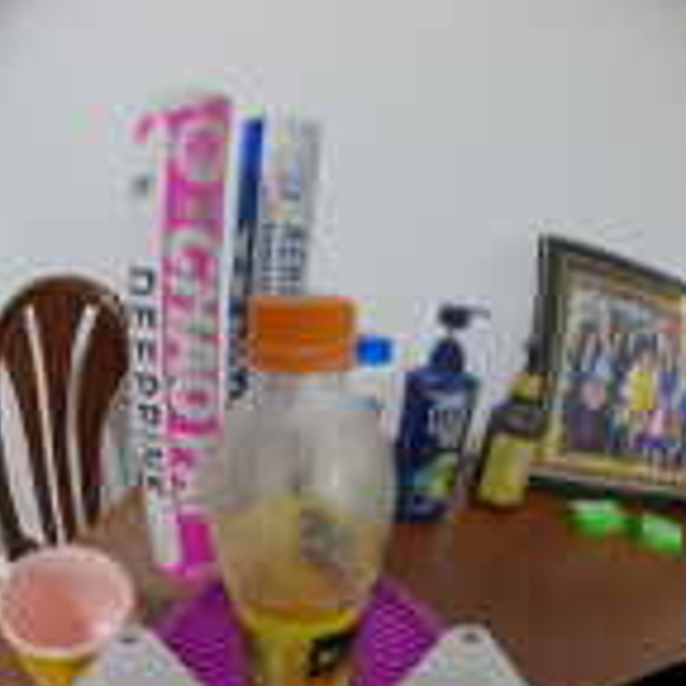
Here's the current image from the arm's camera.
Query: Which of the spot at (121, 407) and the spot at (11, 674) is at the greater distance from the camera?
Result: the spot at (121, 407)
Query: Figure out whether the spot at (502, 464) or the spot at (435, 154) is nearer the camera.
Result: the spot at (502, 464)
Query: What distance separates the spot at (650, 369) from the camera? Answer in centimetres.
Result: 49.7 cm
Query: how far away is the spot at (502, 464) from the spot at (11, 674)
Answer in centimetres.
Result: 54.5 cm
Query: From where this photo was taken, how far away is the spot at (73, 478)? Answer in centimetres.
Result: 61.6 cm
Query: Work out how far the spot at (121, 407) is from the spot at (435, 154). Answer in centimetres.
Result: 69.8 cm
Query: i need the depth for the spot at (264, 69)
Answer in centimetres.
Result: 56.2 cm
